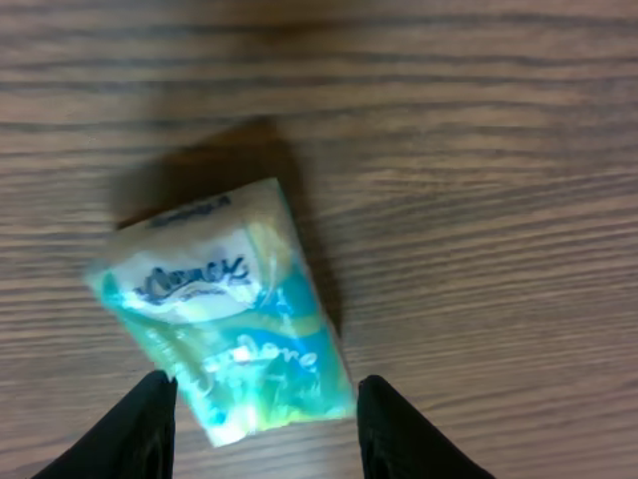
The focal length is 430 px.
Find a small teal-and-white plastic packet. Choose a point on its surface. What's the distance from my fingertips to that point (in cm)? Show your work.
Where the fingertips would meet: pixel (277, 395), depth ~ 9.5 cm
Small teal-and-white plastic packet: pixel (230, 313), depth ~ 10.9 cm
Forward = object depth - fingertip depth = 10.9 - 9.5 = 1.4 cm
Right of the fingertips ~ -1.2 cm
Down from the fingertips ~ -1.6 cm
Straight-line distance = sqrt(forward**2 + right**2 + down**2) = sqrt(1.4**2 + (-1.2)**2 + (-1.6)**2) = 2.4 cm
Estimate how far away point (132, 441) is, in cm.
6.8
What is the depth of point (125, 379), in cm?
15.8
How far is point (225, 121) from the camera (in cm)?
11.3
